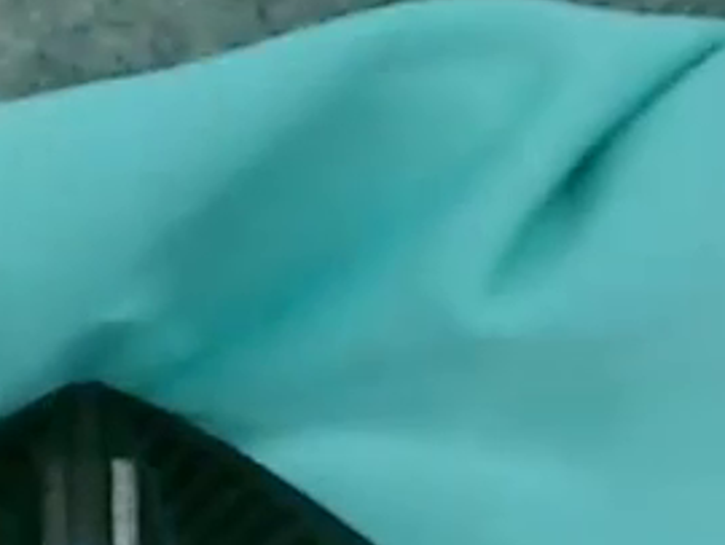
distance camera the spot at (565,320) 4.6 inches
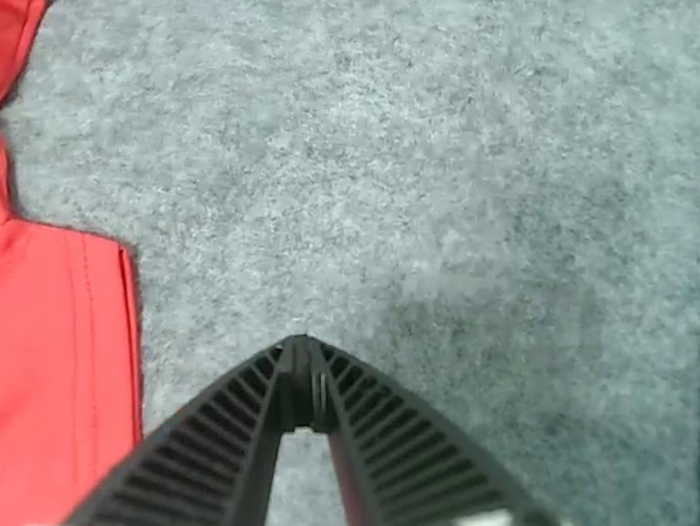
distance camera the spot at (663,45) 8.7 inches
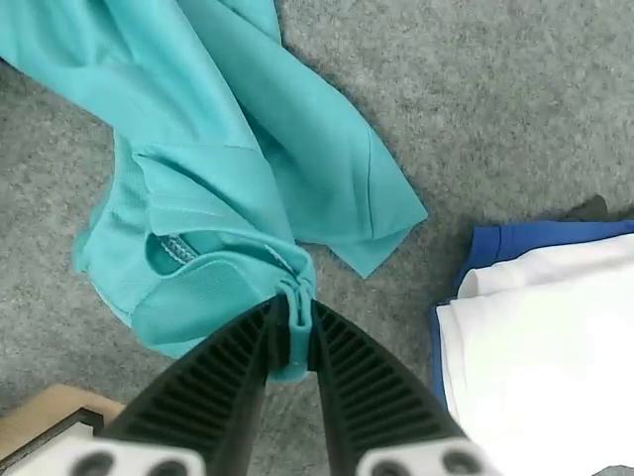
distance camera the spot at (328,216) 10.3 inches
